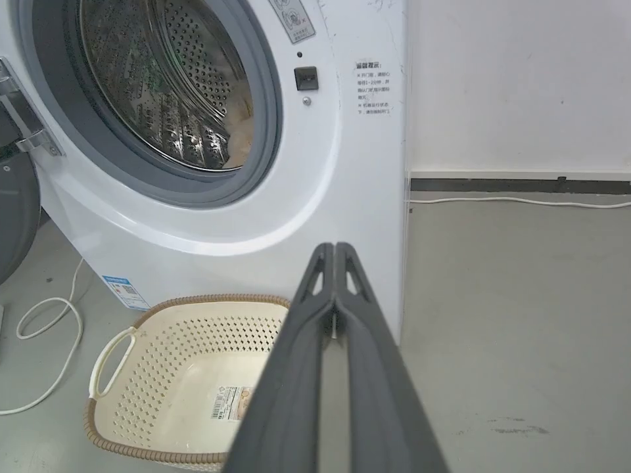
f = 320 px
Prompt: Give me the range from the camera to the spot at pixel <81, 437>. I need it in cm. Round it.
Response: About 57 cm.

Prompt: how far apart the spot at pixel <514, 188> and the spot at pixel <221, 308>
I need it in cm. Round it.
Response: About 80 cm.

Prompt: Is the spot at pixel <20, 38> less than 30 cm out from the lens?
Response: No.

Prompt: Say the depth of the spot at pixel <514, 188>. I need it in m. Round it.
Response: About 0.85 m.

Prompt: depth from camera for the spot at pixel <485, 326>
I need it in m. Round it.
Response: About 0.60 m.

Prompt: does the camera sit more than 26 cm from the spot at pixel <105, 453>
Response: Yes.

